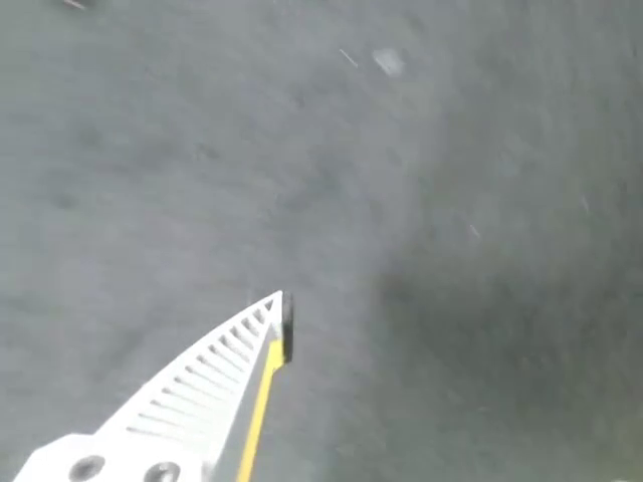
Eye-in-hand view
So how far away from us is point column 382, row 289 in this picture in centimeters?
I'd say 16.8 centimetres.

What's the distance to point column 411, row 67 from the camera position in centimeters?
Looks like 16.5 centimetres.

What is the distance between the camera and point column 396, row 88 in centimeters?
Depth: 16.6 centimetres.

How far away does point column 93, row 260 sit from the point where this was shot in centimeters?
18.6 centimetres, roughly.

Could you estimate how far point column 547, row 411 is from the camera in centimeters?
Approximately 15.9 centimetres.

